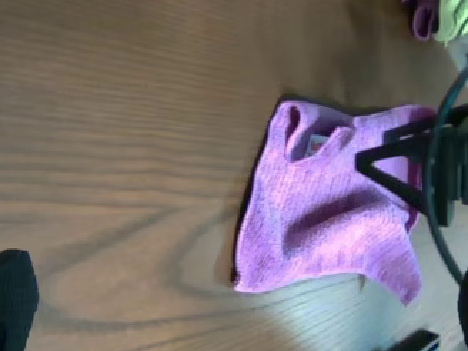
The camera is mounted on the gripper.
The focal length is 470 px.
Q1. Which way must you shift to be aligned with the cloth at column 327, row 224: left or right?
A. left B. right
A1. B

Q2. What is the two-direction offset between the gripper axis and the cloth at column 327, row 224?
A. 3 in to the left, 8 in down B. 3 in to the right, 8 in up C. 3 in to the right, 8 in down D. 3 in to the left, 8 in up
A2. C

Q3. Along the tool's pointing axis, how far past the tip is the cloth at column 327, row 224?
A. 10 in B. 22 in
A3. A

